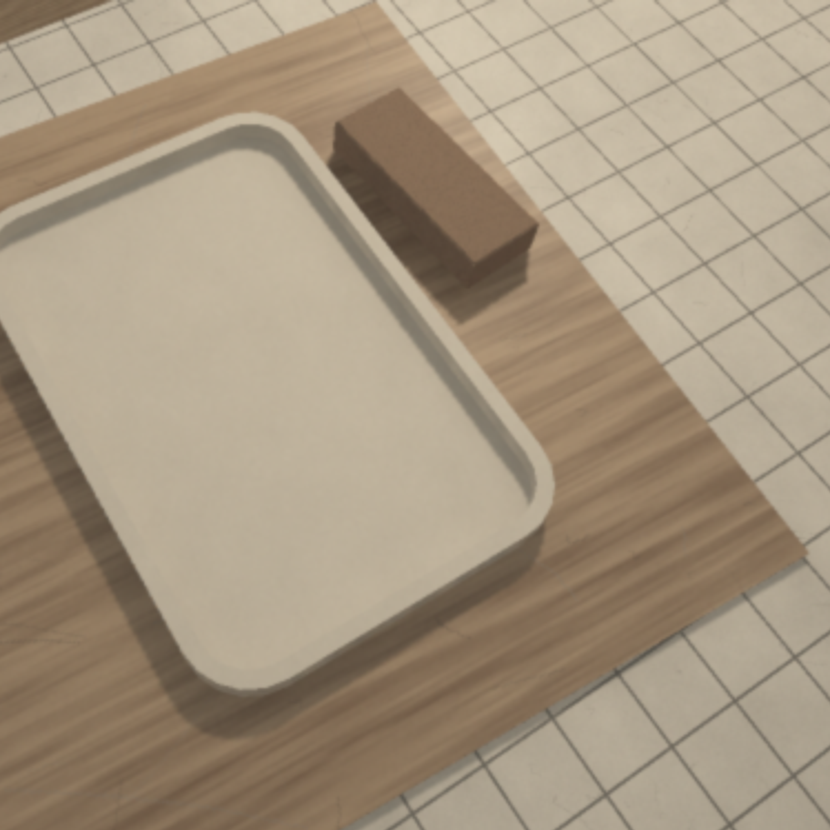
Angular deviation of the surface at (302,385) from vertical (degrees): 90
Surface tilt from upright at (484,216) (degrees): 90
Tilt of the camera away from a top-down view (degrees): 28
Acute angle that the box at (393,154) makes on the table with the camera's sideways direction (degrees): 50
